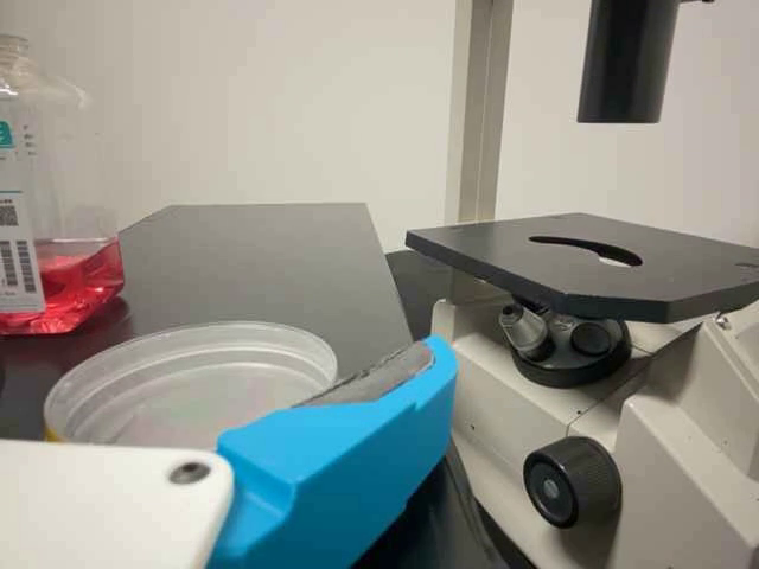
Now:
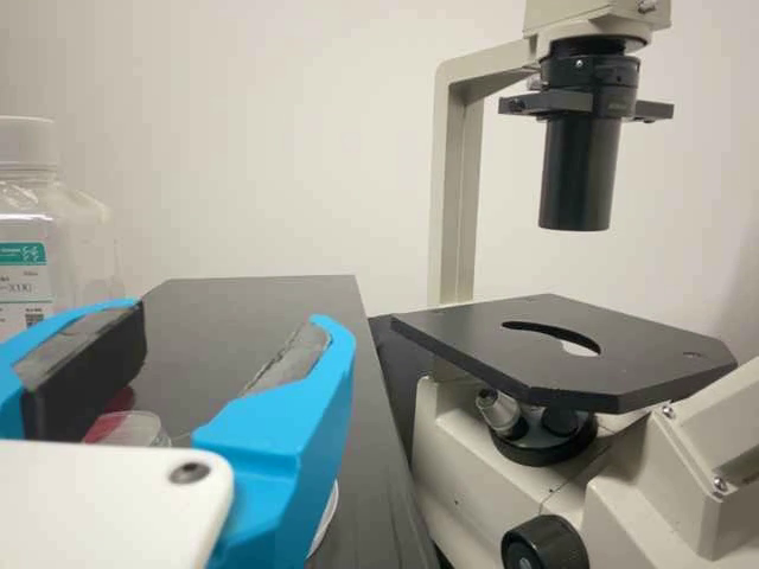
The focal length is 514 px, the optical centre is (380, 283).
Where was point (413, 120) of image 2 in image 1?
[429, 37]
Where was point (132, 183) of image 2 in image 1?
[130, 107]
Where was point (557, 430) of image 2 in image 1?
[588, 350]
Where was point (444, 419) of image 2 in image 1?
[461, 343]
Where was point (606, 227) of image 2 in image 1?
[656, 119]
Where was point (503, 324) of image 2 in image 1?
[530, 238]
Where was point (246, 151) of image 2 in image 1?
[249, 72]
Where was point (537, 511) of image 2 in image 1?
[564, 433]
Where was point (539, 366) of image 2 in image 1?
[574, 275]
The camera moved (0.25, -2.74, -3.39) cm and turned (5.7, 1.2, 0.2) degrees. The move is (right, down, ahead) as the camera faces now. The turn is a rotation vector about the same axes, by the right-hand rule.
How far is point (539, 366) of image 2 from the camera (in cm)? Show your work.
Match in image 1: (574, 275)
Lens distortion: small
Corrected for the turn = (574, 275) rotated by (-5.7, -1.2, -0.2) degrees = (562, 325)
Parallax in y = 325 - 366 = -41 px
Pixels from centre = 325 - 283 = 42 px
Depth = (focal length * move down - pixels from centre * move ahead) / parallax = (514 * (-2.74) - 42 * (-3.39)) / (-41) = (-1408.36 - (-142.38)) / (-41) = -1265.98 / (-41) = 30.9 cm
